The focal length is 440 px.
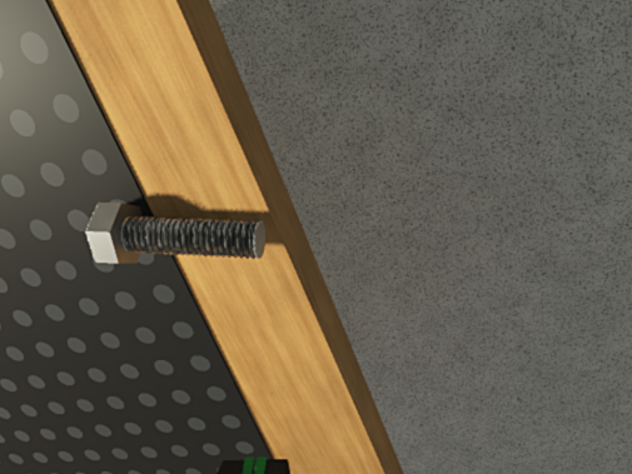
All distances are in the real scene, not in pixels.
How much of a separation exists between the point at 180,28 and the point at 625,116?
864 mm

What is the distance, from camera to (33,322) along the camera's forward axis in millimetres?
239

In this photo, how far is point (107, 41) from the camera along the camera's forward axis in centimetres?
16.4

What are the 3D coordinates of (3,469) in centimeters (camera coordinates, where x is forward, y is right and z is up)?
(32.0, -23.7, -17.6)

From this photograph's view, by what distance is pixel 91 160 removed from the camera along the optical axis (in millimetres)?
187

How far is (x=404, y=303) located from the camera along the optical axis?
1032 millimetres

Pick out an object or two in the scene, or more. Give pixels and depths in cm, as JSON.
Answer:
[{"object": "bolt", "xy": [168, 235], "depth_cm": 17.6}]

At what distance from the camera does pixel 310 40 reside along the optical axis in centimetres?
80.0

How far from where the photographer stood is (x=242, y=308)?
0.704ft

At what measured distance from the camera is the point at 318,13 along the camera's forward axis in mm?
779

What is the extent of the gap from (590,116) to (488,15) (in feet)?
0.83

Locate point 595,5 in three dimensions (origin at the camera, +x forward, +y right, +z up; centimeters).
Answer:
(72.2, 43.4, 36.0)

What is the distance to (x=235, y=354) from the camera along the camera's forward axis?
0.755 feet
